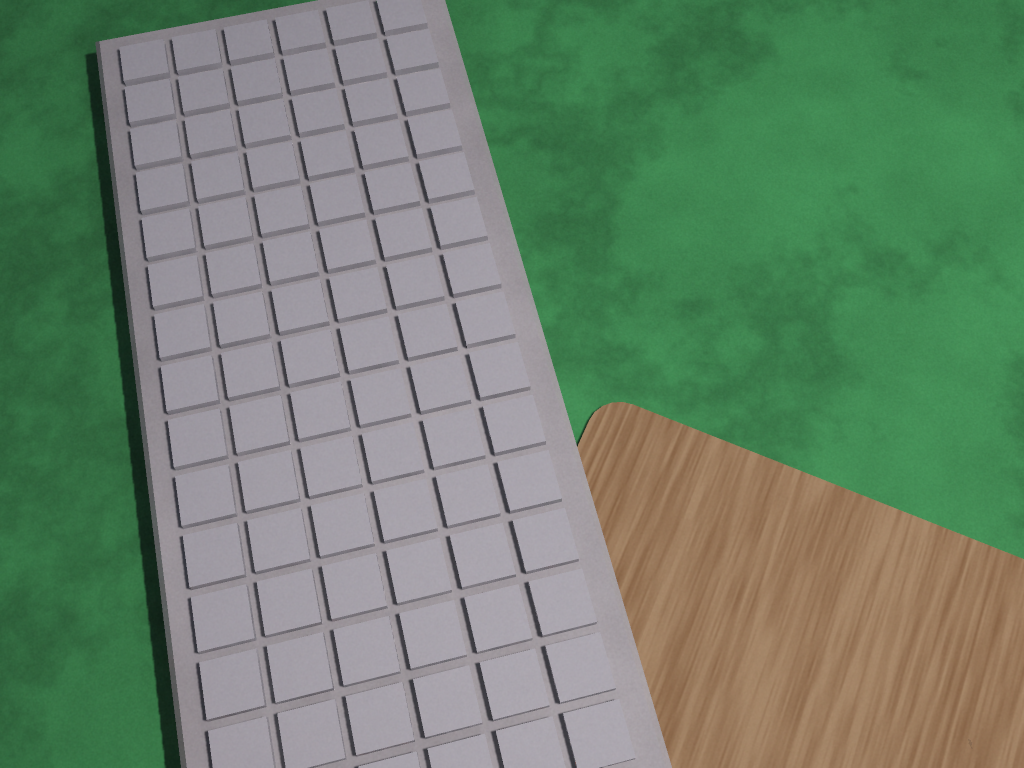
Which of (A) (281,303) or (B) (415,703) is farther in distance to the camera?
(A) (281,303)

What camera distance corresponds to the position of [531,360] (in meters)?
0.356

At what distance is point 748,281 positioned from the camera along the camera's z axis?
0.386 metres

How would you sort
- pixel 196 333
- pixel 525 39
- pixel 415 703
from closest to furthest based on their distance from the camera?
pixel 415 703 → pixel 196 333 → pixel 525 39

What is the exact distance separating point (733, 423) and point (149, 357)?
189mm

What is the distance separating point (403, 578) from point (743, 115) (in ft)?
0.711

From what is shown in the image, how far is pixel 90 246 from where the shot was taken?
0.392 meters

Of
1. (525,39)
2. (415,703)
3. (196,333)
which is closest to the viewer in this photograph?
(415,703)

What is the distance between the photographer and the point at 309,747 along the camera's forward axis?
303mm

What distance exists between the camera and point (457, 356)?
353 mm

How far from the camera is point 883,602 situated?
33.6 centimetres

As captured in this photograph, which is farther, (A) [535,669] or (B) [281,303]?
(B) [281,303]

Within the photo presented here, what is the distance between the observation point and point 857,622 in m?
0.334

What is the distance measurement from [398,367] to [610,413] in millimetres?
70

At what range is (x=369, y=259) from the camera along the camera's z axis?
0.368 metres

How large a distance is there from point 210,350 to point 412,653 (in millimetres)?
118

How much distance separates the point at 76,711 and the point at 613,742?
0.511ft

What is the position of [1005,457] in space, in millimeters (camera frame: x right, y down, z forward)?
(158, 24, 358)

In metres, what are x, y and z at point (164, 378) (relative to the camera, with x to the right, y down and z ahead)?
(-0.109, -0.002, 0.350)

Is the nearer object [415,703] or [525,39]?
[415,703]

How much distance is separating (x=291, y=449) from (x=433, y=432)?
0.044 meters

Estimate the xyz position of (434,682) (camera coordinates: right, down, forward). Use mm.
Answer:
(-21, 83, 310)

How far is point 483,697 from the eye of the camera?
31.1 cm
